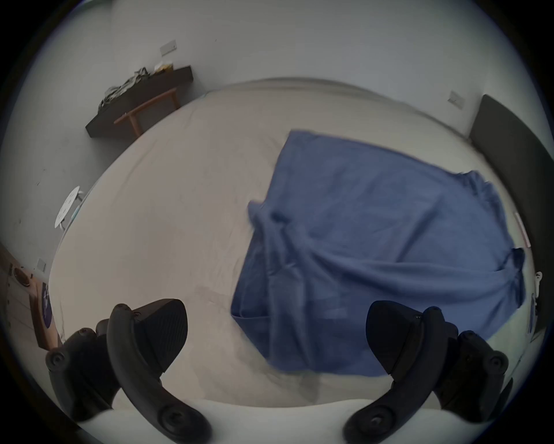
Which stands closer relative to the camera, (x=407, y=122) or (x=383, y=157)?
(x=383, y=157)

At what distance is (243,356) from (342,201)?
20.3cm

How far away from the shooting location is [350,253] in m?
0.160

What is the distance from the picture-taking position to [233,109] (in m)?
0.447

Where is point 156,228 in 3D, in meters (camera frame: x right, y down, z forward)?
(-0.170, 0.008, 0.190)

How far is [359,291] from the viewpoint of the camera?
0.136 meters

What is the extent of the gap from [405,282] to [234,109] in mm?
607

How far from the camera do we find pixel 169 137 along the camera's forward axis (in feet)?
1.228

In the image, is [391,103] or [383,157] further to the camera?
[391,103]

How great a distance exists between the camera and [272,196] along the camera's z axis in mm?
208

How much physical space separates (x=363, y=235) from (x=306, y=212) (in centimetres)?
7.3

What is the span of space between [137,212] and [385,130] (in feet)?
1.988

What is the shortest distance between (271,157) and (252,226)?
14.0cm

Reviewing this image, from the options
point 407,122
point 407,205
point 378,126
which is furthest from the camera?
point 407,122

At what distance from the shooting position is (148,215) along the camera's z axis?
0.670ft

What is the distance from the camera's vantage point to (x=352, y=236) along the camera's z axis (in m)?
0.171

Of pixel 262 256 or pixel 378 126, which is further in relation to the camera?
pixel 378 126

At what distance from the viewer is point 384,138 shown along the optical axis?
31.8 cm

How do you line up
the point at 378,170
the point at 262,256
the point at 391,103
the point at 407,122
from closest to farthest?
the point at 262,256 → the point at 378,170 → the point at 407,122 → the point at 391,103

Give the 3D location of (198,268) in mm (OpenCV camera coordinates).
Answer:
(-84, 48, 157)

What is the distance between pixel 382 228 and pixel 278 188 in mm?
144

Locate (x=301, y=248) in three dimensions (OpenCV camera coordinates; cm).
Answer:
(2.4, 2.6, 16.5)

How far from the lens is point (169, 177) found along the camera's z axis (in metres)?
0.253
